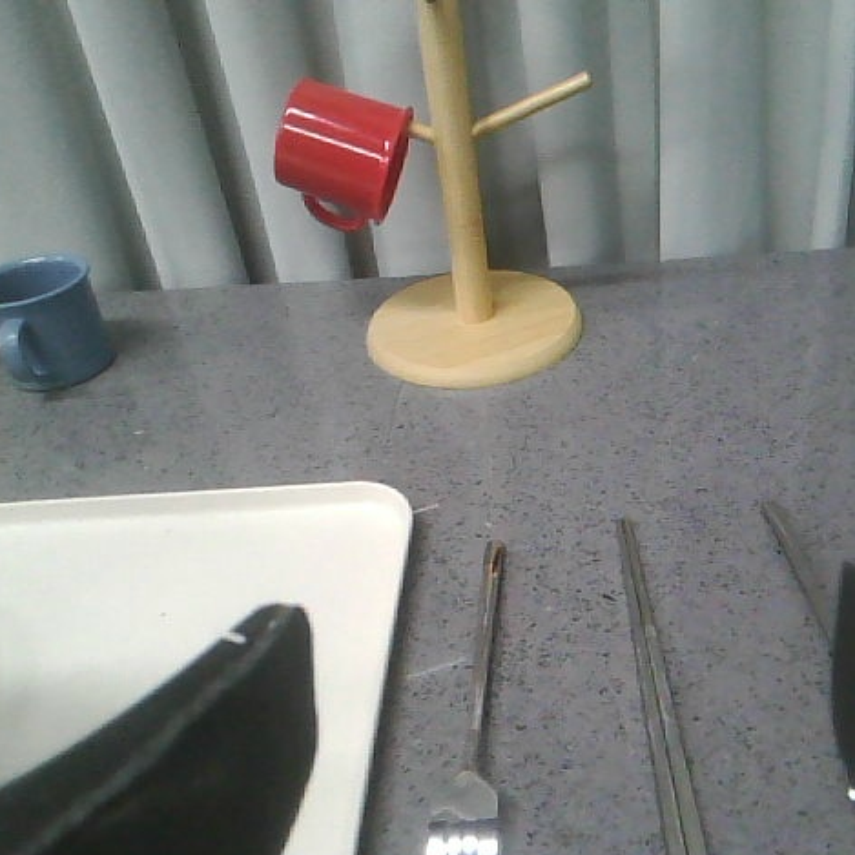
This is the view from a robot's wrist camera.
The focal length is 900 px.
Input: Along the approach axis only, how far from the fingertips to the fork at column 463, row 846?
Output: Approximately 14.9 centimetres.
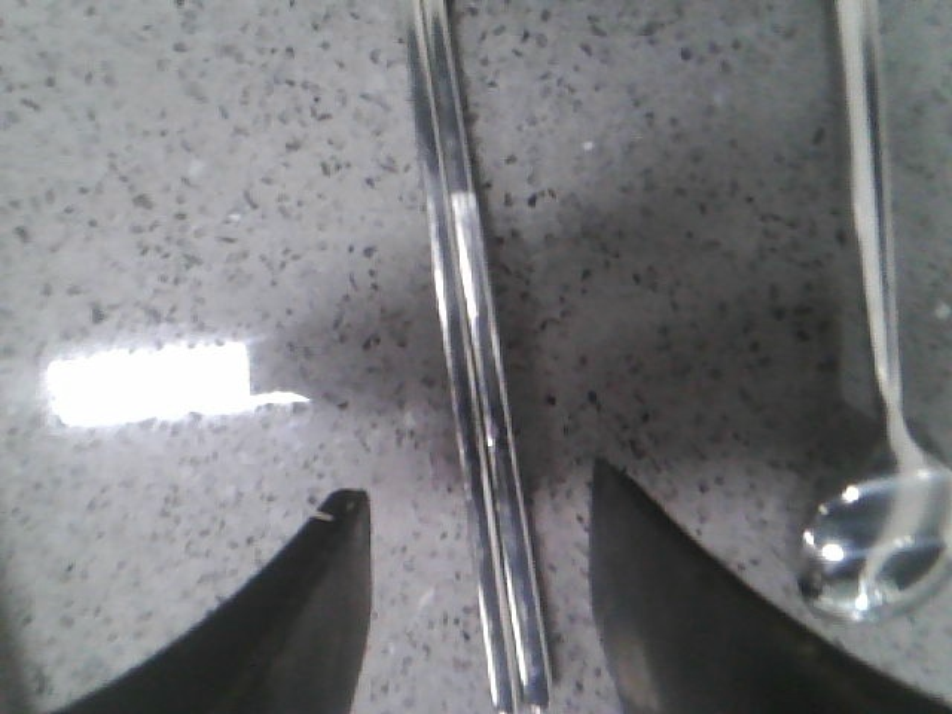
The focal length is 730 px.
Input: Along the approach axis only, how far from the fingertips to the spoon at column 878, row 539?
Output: Approximately 4.0 centimetres.
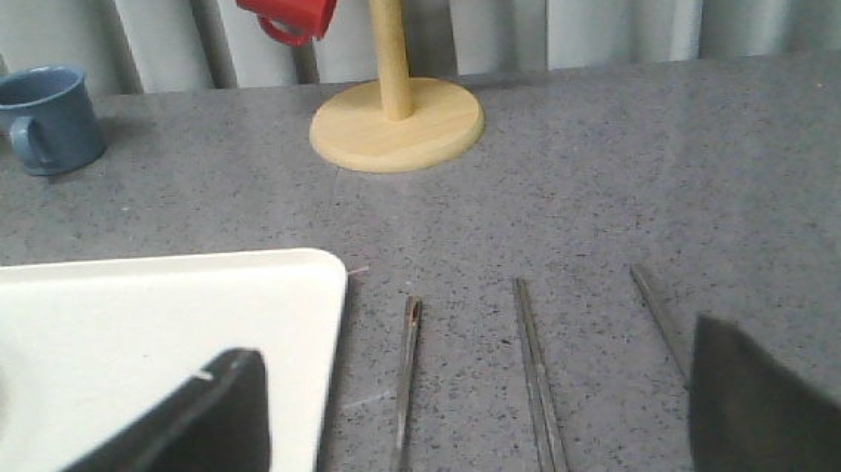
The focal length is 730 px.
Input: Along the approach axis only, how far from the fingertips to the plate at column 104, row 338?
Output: Approximately 27.9 centimetres.
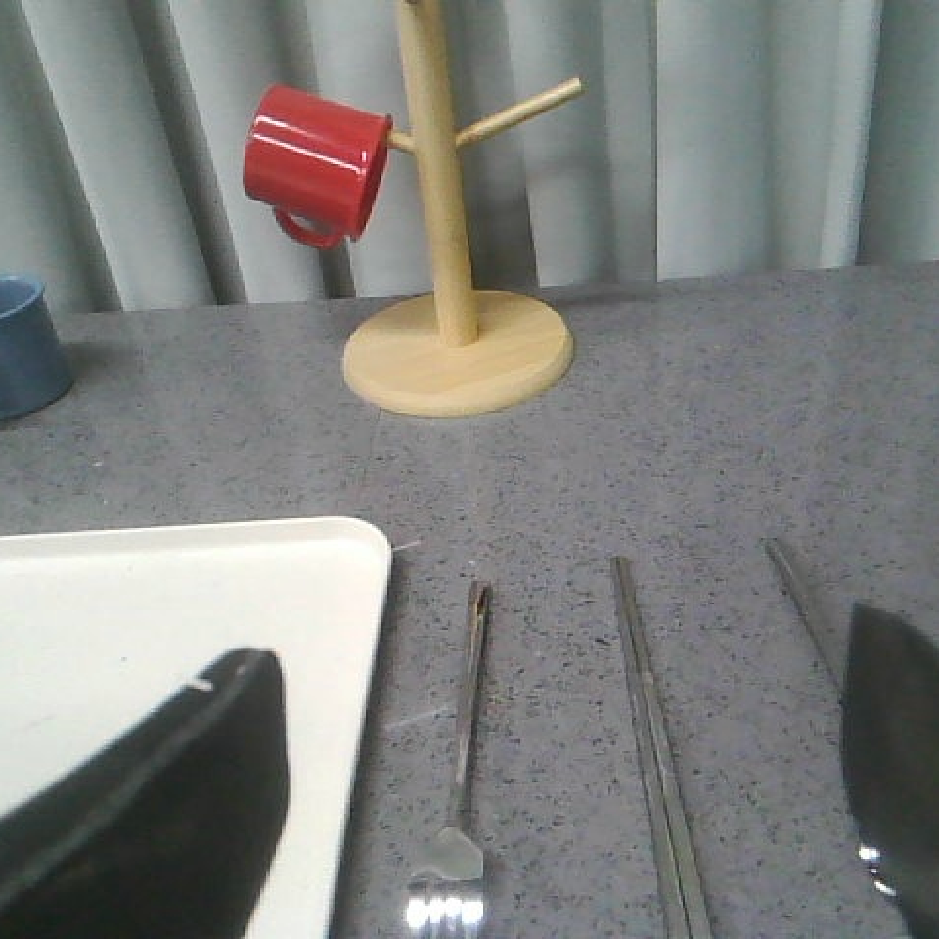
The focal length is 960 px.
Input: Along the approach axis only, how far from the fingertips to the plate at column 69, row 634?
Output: Approximately 27.8 centimetres.
